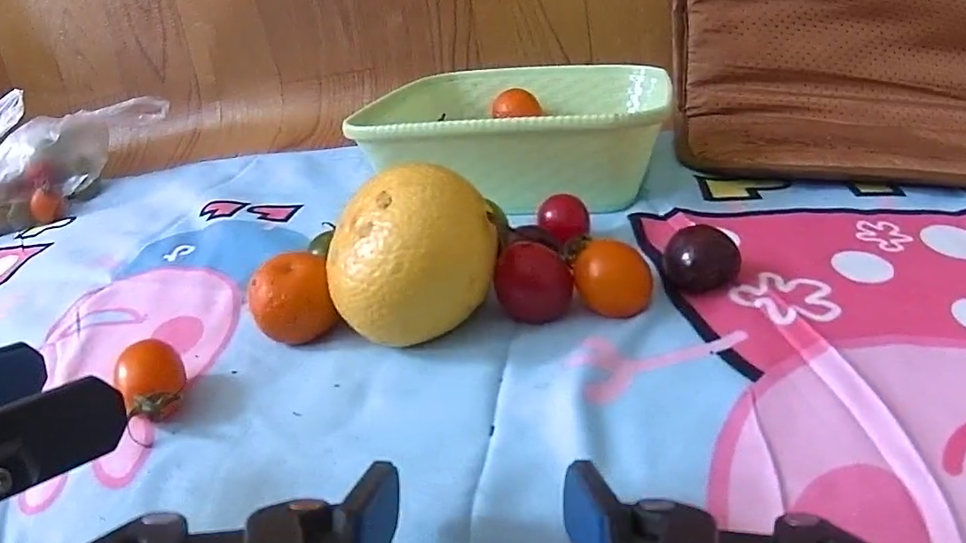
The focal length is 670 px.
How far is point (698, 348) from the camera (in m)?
0.223
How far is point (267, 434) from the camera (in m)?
0.215
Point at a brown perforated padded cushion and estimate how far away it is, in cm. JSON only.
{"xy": [881, 12], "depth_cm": 39.1}
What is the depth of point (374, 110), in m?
0.382
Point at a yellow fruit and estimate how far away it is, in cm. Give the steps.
Pixel: (412, 240)
Edges: (395, 346), (427, 164)
Apparent span = √((427 - 395)² + (346 - 164)²) = 185 px
Real span ≈ 6.5 cm
Depth = focal length · real span / apparent span = 670 · 6.5 / 185 = 23.5 cm
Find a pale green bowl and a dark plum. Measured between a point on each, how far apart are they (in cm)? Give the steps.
Pale green bowl: at (590, 149), depth ≈ 30.3 cm
Dark plum: at (703, 257), depth ≈ 24.4 cm
Offset across the image ≈ 6.6 cm
Depth offset = 30.3 - 24.4 = 5.9 cm
Total distance = √(offset across the image² + depth offset²) = √(6.6² + 5.9²) = 8.9 cm
